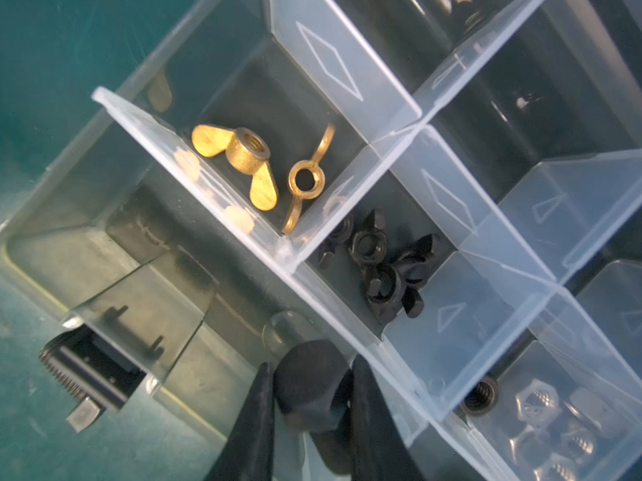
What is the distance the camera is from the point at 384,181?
0.472ft

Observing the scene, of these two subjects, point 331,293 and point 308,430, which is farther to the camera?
point 331,293

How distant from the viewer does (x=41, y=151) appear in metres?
0.115

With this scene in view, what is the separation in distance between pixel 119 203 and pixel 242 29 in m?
0.099

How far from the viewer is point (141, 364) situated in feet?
0.289

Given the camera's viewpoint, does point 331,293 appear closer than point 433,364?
No

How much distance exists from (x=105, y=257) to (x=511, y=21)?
17.8 centimetres

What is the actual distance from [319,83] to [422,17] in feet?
0.199

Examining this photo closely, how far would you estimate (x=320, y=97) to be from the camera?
13.3 centimetres

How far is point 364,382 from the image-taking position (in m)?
0.080

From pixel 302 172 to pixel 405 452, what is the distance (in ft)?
0.353

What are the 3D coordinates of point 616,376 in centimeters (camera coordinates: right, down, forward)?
(12.1, 5.3, 12.5)

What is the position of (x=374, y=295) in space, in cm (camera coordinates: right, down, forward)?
(2.6, 2.6, 14.2)

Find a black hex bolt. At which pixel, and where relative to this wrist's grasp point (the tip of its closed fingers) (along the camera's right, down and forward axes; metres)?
(308,392), offset (0.000, -0.008, -0.018)

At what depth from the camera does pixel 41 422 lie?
131mm

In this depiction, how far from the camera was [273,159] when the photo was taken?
0.133 m

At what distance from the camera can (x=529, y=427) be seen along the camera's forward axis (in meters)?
0.149

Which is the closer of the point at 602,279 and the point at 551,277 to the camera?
the point at 551,277
